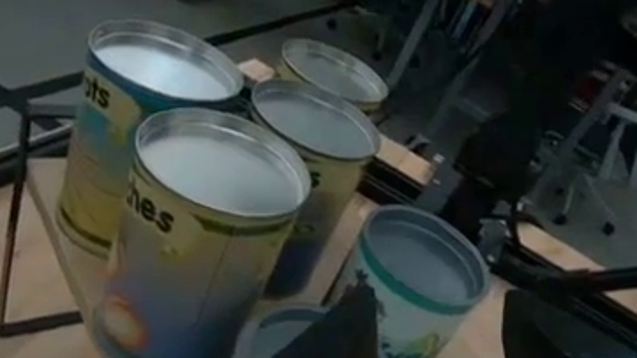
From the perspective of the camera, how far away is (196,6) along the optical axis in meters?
3.235

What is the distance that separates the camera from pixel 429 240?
26.8cm

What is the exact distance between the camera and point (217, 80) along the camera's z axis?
0.277 metres

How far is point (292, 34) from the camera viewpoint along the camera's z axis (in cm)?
339.5

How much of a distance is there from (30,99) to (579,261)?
6.248 feet

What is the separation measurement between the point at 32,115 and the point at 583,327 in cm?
31.5

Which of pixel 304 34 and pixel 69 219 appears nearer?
pixel 69 219

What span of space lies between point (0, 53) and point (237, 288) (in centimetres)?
235.6

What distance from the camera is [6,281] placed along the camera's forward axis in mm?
379

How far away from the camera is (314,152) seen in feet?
0.861

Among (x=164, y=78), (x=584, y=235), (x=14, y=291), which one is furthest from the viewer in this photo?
(x=584, y=235)

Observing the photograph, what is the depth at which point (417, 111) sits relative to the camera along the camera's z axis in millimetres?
3088

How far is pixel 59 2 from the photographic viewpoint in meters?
2.727

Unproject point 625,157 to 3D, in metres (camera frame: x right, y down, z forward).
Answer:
(1.528, -0.111, 2.678)

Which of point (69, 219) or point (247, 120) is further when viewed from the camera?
point (69, 219)

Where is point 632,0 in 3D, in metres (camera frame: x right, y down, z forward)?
(0.141, -0.081, 0.246)

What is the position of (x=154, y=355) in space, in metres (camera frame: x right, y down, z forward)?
(-0.067, 0.073, 0.240)

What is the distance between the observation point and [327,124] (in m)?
0.288

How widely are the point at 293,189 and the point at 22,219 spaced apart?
355 mm

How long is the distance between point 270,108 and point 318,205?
5.1 cm

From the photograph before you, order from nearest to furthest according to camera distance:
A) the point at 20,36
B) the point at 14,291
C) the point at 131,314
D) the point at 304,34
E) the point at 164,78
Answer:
the point at 131,314 < the point at 164,78 < the point at 14,291 < the point at 20,36 < the point at 304,34

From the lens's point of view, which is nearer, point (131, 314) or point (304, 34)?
point (131, 314)

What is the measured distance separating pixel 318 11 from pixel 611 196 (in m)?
2.186
